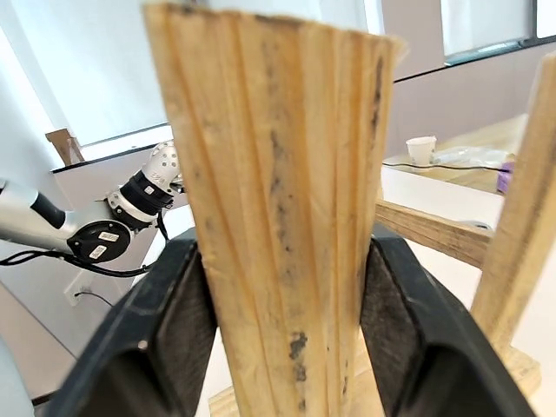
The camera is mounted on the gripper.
From where the picture was taken, the spot at pixel (265, 263) is about 63 millimetres away.
The nearer to the camera, of the spot at pixel (20, 222) and the spot at pixel (266, 263), is the spot at pixel (266, 263).
Comparing the spot at pixel (307, 352) with the spot at pixel (494, 297), the object at greater depth is the spot at pixel (494, 297).
The spot at pixel (353, 306) lies at roughly 75 millimetres from the camera.
The depth of the spot at pixel (317, 198) is 60 millimetres.
